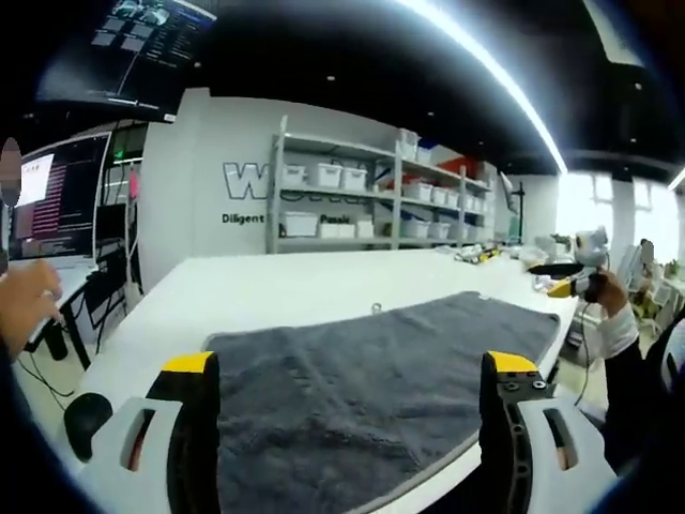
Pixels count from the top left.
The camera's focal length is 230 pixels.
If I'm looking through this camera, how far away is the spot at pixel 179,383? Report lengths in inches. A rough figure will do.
Maybe 3 in.
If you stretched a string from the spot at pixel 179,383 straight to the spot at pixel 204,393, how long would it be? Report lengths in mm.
Somewhere around 15 mm.
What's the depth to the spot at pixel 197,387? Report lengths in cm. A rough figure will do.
I'd estimate 7 cm.
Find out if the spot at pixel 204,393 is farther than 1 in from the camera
Yep
